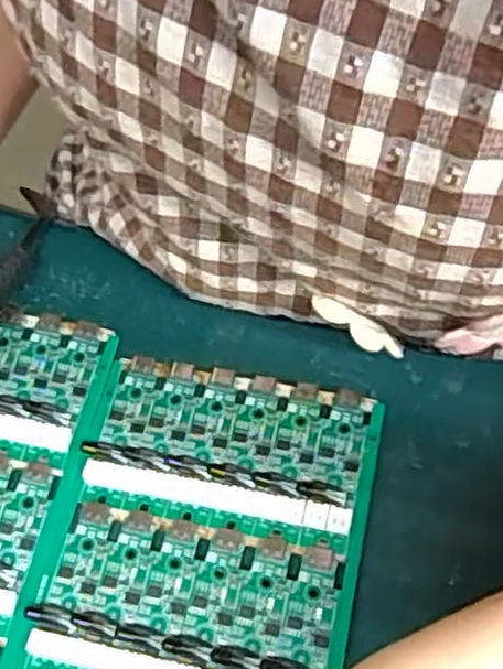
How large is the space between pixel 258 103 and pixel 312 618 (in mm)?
162

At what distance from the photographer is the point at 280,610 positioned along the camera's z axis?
0.270m

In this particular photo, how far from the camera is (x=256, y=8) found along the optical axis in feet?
0.615

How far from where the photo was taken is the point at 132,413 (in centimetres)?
31.4

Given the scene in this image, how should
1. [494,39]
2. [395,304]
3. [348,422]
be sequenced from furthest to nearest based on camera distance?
[348,422], [395,304], [494,39]

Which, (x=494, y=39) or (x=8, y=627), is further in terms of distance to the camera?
(x=8, y=627)

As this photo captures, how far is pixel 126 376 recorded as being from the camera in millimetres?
323

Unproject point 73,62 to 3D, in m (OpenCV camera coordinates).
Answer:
(-0.049, -0.073, 0.229)

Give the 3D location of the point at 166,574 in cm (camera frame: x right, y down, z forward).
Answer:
(-3.0, 8.3, 27.8)

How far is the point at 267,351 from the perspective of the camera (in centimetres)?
32.9

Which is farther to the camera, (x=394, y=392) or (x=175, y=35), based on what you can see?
(x=394, y=392)

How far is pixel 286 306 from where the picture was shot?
0.309 metres

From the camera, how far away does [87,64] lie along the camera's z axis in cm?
22.4

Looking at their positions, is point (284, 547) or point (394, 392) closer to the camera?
point (284, 547)

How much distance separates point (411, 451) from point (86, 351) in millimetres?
132

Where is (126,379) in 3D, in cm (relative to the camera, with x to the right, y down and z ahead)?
(-4.9, 1.8, 32.2)

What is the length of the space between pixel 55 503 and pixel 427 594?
0.135 meters

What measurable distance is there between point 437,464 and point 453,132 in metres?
0.155

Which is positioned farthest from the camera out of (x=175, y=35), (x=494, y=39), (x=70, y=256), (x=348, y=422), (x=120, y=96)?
(x=70, y=256)

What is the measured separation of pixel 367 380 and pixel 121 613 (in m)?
0.128

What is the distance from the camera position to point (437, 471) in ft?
1.012

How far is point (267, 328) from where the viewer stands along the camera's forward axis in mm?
333

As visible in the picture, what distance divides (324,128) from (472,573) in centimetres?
17.2
